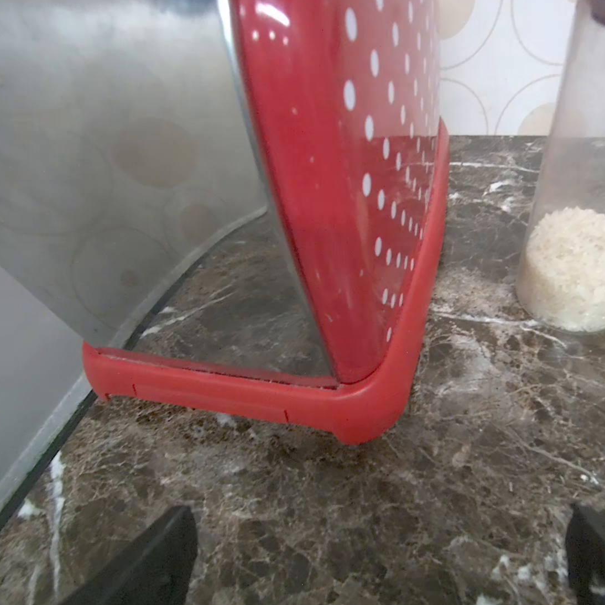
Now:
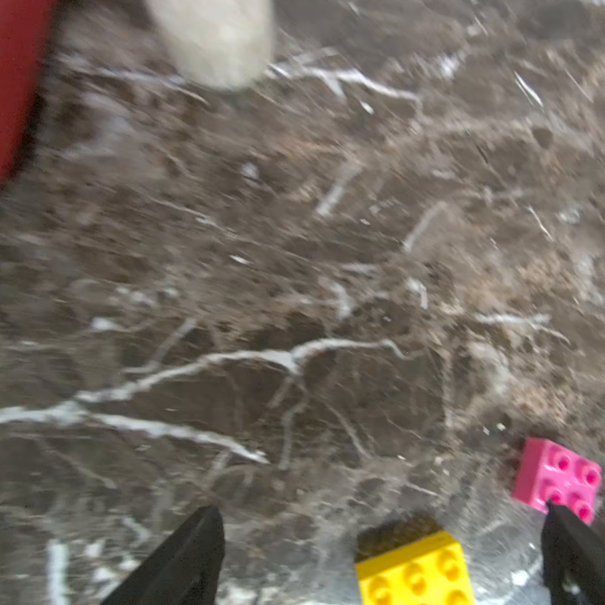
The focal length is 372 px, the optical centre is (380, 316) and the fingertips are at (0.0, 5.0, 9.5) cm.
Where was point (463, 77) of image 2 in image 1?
out of view
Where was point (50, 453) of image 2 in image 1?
out of view
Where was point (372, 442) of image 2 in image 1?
out of view
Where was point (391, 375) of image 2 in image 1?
out of view
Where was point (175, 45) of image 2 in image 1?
[553, 297]
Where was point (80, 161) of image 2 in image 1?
[451, 398]
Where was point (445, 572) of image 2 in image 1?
out of view
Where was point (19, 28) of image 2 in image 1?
[423, 289]
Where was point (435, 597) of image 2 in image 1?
out of view
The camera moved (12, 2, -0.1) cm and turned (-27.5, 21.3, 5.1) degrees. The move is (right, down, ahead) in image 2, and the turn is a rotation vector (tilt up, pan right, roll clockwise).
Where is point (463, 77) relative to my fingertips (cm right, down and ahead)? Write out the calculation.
Match in image 1: out of view, so can't triangulate
Estimated depth ≈ 25.4 cm
Right of the camera ≈ 5.7 cm
Down from the camera ≈ -15.3 cm
From the fingertips = (right, down, depth) − fingertips = (5.7, -15.3, 25.4) − (0.0, 5.0, 9.5) = (5.7, -20.3, 15.9) cm
Between the fingers? no
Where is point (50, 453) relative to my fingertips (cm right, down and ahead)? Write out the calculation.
Match in image 1: out of view, so can't triangulate
Estimated depth ≈ 16.6 cm
Right of the camera ≈ -14.8 cm
Down from the camera ≈ 5.7 cm
From the fingertips = (right, down, depth) − fingertips = (-14.8, 5.7, 16.6) − (0.0, 5.0, 9.5) = (-14.8, 0.7, 7.1) cm
Between the fingers? no
